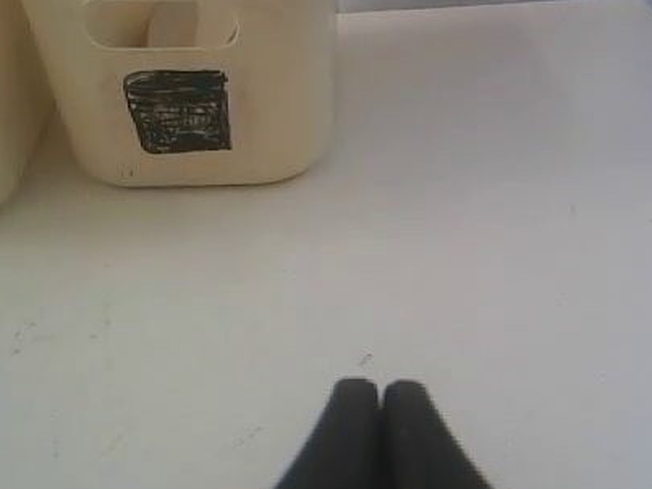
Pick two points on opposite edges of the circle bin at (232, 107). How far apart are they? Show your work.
Physical span ≈ 15.9 cm
Opposite edges: (33, 25), (334, 25)
Span in pixels = 334 - 33 = 301 px
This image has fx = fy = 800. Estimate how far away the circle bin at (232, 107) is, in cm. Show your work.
Depth = focal length × physical span / span in pixels = 800 × 15.9 / 301 = 42.3 cm
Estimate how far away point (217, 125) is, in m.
0.453
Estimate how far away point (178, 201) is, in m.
0.484
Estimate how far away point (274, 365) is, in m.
0.367
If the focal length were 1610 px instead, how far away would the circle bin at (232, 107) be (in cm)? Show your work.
Depth = focal length × physical span / span in pixels = 1610 × 15.9 / 301 = 85.0 cm
